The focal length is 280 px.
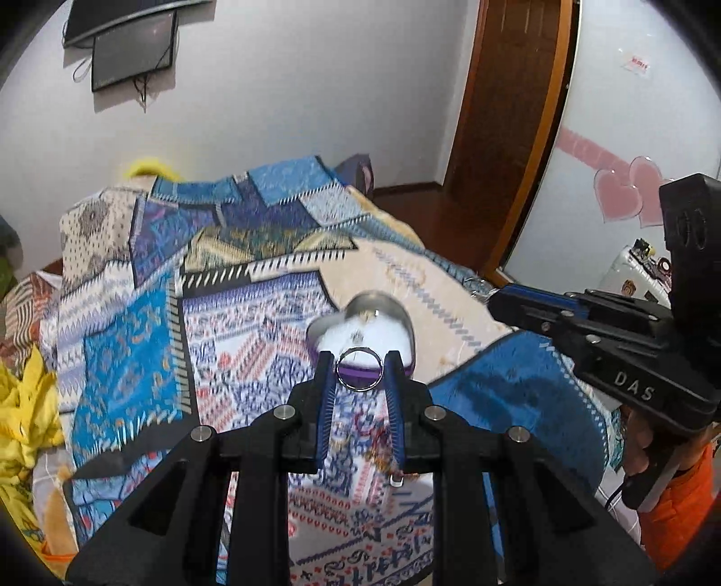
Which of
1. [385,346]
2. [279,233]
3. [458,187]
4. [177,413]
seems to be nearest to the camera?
[177,413]

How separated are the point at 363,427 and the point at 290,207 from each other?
0.56 m

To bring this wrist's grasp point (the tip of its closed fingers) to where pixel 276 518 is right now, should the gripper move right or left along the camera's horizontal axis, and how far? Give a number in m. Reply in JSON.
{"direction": "left", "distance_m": 0.017}

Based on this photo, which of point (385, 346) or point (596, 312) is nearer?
point (596, 312)

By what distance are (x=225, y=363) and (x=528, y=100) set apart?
198.3 centimetres

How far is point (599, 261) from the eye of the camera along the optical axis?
2.586 feet

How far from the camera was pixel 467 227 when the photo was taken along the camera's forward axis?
1.83 metres

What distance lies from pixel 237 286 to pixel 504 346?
0.30m

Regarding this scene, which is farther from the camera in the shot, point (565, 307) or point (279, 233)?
point (279, 233)

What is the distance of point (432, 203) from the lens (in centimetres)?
202.5

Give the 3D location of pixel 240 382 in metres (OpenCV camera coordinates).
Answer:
(-0.108, 0.082, 0.222)

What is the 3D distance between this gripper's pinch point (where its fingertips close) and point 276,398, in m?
0.13

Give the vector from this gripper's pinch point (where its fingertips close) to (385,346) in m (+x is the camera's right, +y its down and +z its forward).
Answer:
(0.022, 0.016, 0.118)

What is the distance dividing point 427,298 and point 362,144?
5.071 ft

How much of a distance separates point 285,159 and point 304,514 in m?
1.54

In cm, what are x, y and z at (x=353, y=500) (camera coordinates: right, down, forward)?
(-0.6, 14.9, 15.6)

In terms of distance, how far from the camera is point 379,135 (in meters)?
1.59

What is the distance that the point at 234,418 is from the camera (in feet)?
0.64

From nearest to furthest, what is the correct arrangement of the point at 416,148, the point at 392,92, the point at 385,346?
the point at 385,346, the point at 392,92, the point at 416,148

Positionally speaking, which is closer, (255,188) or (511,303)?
(511,303)

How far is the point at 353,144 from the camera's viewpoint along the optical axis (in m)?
1.53

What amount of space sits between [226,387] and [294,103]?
142.7 centimetres

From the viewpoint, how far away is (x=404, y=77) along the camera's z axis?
135.7cm

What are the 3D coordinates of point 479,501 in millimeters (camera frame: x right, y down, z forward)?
(26, 46, 44)

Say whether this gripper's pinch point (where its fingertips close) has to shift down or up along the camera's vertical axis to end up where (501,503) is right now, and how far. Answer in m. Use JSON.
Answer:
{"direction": "down", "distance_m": 0.021}

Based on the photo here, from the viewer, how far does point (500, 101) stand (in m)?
1.37

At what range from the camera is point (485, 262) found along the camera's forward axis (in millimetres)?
1559
